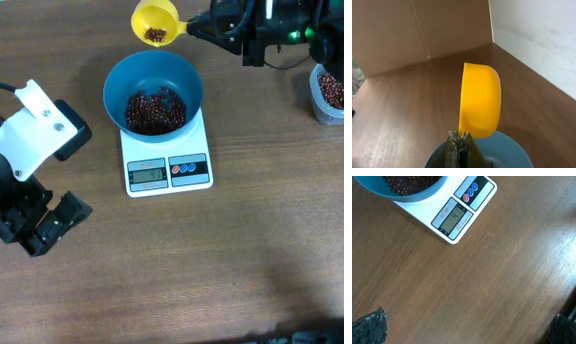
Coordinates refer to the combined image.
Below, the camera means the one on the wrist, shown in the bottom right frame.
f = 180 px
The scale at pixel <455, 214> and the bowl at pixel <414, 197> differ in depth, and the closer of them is the bowl.
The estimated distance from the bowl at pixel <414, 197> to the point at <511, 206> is 0.198 m.
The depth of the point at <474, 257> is 0.358 m.
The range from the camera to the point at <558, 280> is 0.354 m.
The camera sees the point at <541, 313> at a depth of 0.349 m.
